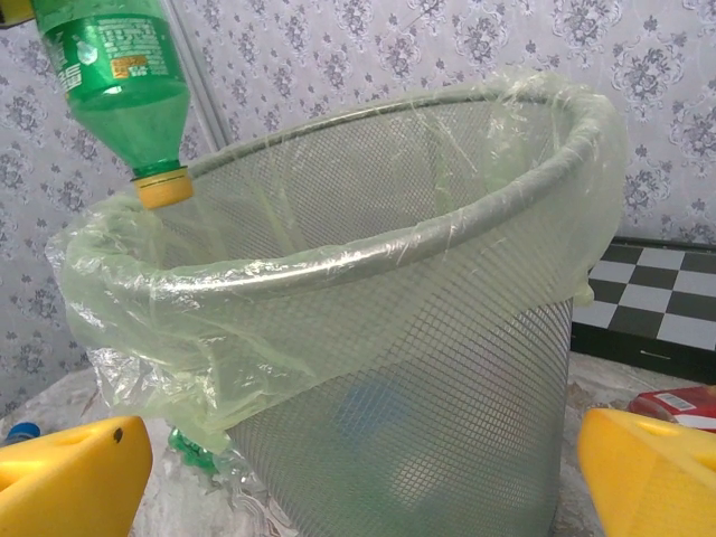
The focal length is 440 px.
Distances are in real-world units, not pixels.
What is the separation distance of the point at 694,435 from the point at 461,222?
0.076 metres

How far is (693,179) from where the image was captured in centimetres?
47.7

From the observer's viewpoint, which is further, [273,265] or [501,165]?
[501,165]

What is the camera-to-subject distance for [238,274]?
134 millimetres

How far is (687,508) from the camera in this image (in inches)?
2.52

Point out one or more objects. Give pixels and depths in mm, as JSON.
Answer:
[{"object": "thin pale green bag liner", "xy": [225, 337], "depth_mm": 146}, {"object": "black-and-white chequered board", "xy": [655, 295], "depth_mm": 435}]

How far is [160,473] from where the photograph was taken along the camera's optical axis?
44.6 centimetres

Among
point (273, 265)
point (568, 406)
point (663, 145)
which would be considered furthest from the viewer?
point (663, 145)

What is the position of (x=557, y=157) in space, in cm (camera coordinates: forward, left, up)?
(15.1, -6.9, 3.9)

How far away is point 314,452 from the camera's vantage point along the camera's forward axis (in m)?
0.191

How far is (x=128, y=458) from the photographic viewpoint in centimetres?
8.7

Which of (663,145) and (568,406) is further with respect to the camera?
(663,145)

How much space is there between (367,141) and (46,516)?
325 millimetres

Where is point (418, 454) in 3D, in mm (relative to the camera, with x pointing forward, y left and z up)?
(191, -26, -81)

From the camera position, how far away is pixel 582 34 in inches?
18.35

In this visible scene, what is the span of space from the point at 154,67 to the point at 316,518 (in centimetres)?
24.9

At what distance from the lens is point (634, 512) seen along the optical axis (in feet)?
0.249

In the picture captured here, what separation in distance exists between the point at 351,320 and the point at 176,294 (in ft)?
0.188
